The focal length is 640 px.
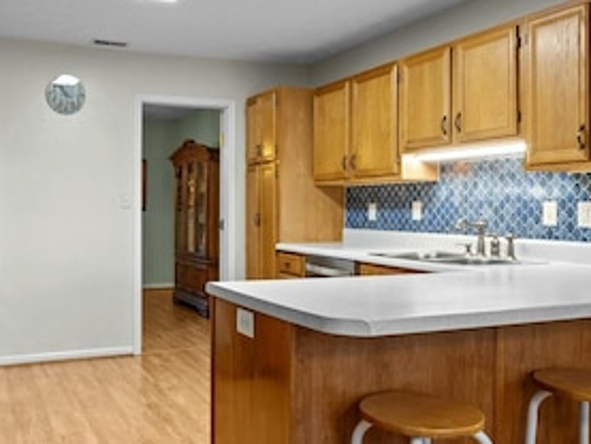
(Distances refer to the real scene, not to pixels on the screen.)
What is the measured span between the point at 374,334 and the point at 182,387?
2.75 metres

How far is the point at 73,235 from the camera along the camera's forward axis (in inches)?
182

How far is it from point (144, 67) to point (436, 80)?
2.31 m

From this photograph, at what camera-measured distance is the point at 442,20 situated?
4.18m

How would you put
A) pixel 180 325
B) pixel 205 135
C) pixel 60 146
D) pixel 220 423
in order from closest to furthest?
pixel 220 423, pixel 60 146, pixel 180 325, pixel 205 135

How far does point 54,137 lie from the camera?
4528 mm

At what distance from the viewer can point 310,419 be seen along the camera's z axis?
1.80 metres

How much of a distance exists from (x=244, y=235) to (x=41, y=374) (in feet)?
6.48

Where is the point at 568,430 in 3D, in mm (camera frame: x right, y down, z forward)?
(903, 701, 2314)

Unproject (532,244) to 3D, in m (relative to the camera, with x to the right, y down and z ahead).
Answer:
(1.24, 0.12, 3.61)

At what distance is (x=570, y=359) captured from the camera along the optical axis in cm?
228

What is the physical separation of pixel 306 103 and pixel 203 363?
7.01ft

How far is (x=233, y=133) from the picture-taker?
5304mm

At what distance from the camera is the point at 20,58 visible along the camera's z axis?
4.38m

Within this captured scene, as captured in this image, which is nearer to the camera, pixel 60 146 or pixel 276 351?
pixel 276 351

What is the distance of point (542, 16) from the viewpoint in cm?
313

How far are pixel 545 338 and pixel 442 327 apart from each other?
2.16 feet

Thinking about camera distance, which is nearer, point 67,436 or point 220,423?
point 220,423

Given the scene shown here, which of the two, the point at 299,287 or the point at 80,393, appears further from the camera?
the point at 80,393

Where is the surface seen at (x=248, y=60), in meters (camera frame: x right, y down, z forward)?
(-0.42, -1.36, 5.32)

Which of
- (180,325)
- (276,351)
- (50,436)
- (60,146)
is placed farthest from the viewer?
(180,325)

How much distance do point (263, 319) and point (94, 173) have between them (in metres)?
3.20

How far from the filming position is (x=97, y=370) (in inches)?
172
